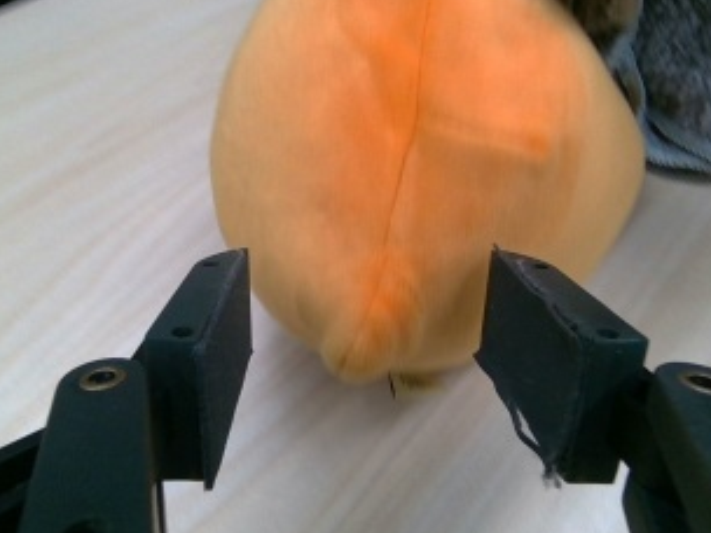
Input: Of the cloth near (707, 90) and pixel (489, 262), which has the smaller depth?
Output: Pretty sure it's pixel (489, 262).
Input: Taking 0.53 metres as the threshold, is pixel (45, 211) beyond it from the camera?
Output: no
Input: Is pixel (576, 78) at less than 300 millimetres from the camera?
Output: yes
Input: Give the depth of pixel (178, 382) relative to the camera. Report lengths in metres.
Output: Estimated at 0.072 metres.
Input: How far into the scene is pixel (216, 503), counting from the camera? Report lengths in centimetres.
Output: Estimated at 15.3 centimetres.
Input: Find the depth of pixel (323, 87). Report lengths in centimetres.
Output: That's 12.4 centimetres.
